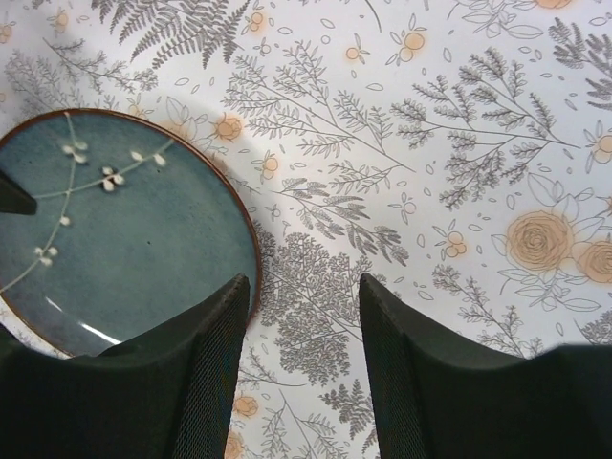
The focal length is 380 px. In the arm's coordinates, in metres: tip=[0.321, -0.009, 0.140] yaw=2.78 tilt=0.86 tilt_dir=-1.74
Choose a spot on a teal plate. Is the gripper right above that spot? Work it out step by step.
Teal plate: pixel (139, 229)
Where the gripper would land: (344, 253)
Error right in the image: about -0.150 m
Error up in the image: about 0.017 m
Image right, in the arm's axes = (cos(yaw), sin(yaw)) = (cos(2.78), sin(2.78)) = (-0.935, 0.354)
Image up, in the arm's axes = (-sin(yaw), cos(yaw)) = (-0.354, -0.935)
Move = error right * image right + error up * image up = -0.150 * (-0.935, 0.354) + 0.017 * (-0.354, -0.935) = (0.134, -0.069) m
Target = tip + move = (0.321, -0.009) + (0.134, -0.069) = (0.455, -0.078) m
Distance to move = sqrt(0.134^2 + (-0.069)^2) = 0.151 m
Lined up (within 0.02 m)? 0.151 >= 0.02, so no
